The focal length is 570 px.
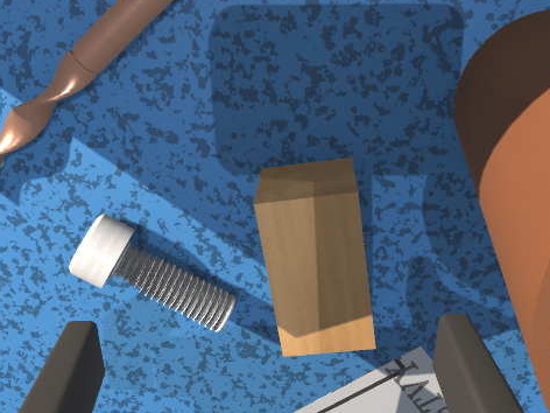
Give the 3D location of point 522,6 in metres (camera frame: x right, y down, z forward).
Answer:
(0.060, -0.048, 0.135)

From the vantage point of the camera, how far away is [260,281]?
17.5 cm

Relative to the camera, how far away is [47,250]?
175 millimetres

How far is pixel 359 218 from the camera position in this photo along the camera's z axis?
0.456ft

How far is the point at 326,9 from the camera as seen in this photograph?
0.138m

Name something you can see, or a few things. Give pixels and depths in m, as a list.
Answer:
- bolt (156, 278): 0.162 m
- cup (545, 193): 0.073 m
- block (315, 257): 0.145 m

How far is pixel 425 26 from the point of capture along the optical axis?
0.139m

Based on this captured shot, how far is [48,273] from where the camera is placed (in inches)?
7.03

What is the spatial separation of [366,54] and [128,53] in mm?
61

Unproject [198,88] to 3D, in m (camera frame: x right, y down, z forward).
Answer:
(-0.020, -0.031, 0.149)

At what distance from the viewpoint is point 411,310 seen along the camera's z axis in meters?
0.177

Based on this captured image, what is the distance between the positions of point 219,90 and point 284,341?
0.069m

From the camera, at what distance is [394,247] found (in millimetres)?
167
